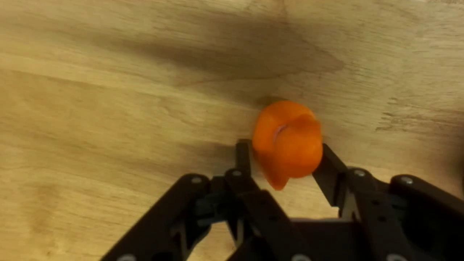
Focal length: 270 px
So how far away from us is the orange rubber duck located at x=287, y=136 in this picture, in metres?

Roughly 0.136 metres.

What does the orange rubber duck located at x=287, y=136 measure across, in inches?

About 1.6 inches, judging by the image.

